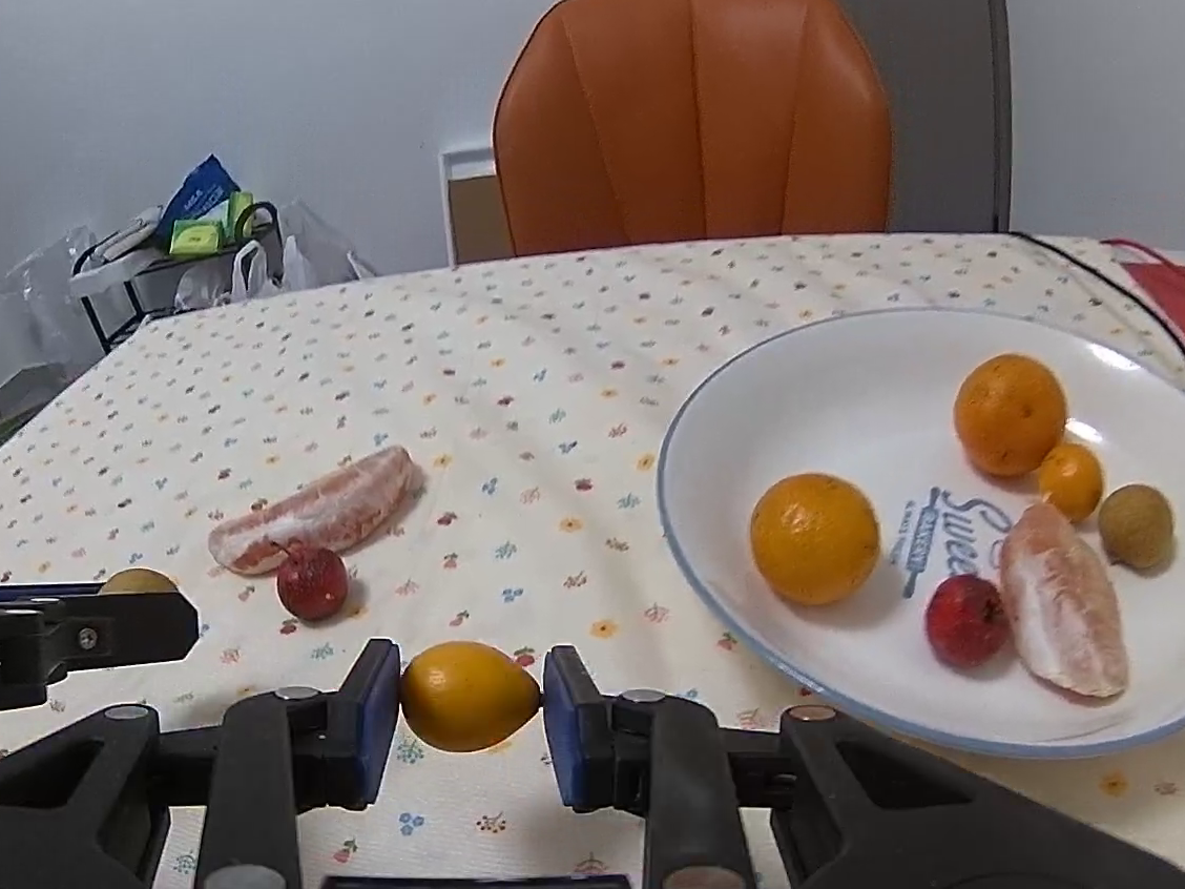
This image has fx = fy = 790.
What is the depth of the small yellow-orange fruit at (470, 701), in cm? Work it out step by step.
Physical size ≈ 1.9 cm
Opposite edges: (470, 641), (470, 751)
Size in the image = 751 − 641 = 110 px
Distance from the camera = focal length × physical size / size in the image = 790 × 1.9 / 110 = 13.6 cm
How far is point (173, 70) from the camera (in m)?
1.829
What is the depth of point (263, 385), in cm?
44.3
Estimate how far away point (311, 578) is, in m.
0.264
